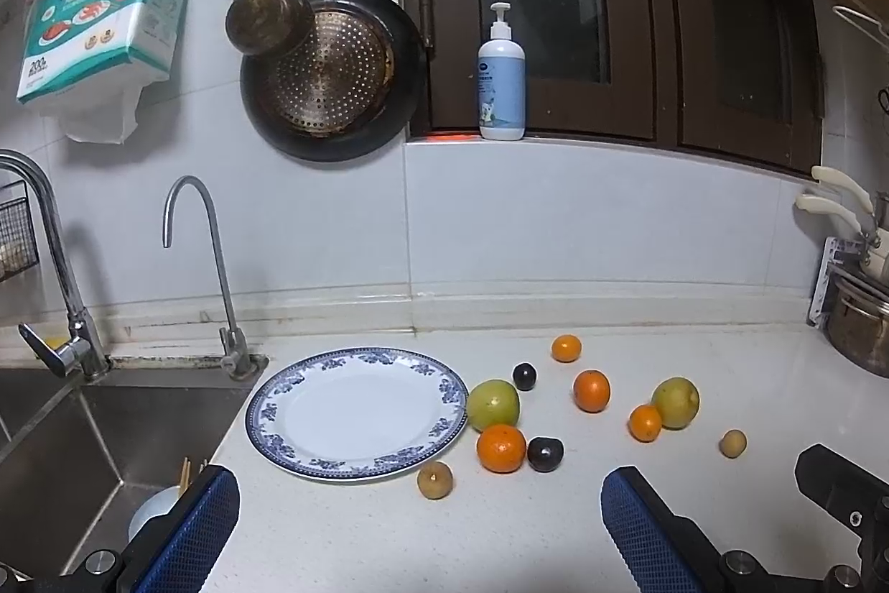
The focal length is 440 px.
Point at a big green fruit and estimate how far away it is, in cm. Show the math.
Position in the image: (495, 402)
Edges: (466, 409), (519, 399)
Size in pixels = √((519 - 466)² + (409 - 399)²) = 54 px
True size ≈ 4.7 cm
Distance = focal length × true size / size in pixels = 440 × 4.7 / 54 = 38.3 cm
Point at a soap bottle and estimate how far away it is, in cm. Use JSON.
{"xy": [498, 58], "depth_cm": 44.9}
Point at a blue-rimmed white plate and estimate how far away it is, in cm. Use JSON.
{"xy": [347, 415], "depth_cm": 42.6}
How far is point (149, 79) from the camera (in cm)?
39.4
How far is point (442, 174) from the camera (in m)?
0.516
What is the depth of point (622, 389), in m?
0.446
